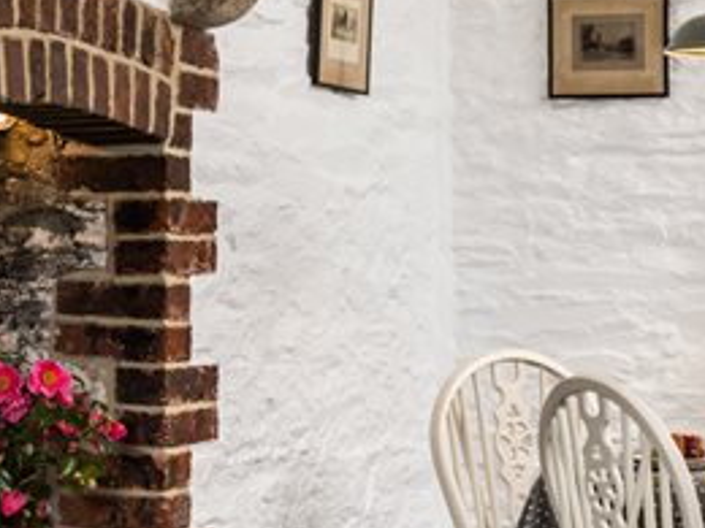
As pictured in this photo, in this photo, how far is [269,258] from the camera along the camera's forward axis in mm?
5169

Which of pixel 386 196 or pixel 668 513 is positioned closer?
pixel 668 513

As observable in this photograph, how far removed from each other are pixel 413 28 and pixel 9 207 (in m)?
1.57

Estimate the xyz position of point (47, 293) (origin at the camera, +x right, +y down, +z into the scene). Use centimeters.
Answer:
(-67, 7, 483)

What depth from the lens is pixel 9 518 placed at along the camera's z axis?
451 centimetres

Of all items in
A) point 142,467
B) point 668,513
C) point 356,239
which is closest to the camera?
point 668,513

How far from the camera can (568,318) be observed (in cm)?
615

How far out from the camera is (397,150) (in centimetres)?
590

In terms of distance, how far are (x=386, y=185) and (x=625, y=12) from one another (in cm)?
87

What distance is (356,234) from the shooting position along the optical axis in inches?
222

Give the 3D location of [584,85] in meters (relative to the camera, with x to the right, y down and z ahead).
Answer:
(0.65, -0.50, 6.12)

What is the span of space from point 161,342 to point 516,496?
1.18m

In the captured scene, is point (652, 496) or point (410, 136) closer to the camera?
point (652, 496)

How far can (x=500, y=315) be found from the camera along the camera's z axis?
6.23m

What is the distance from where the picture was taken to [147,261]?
15.4 feet

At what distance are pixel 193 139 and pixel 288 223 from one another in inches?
20.6

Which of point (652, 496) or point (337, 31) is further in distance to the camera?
point (337, 31)

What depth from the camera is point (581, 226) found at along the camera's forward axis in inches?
242

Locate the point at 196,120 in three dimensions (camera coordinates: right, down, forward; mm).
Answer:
(-341, -314, 4816)

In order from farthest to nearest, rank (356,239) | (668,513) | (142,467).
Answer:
1. (356,239)
2. (142,467)
3. (668,513)

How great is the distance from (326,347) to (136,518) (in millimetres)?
944

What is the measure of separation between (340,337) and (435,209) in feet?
2.41

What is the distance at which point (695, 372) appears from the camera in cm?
602
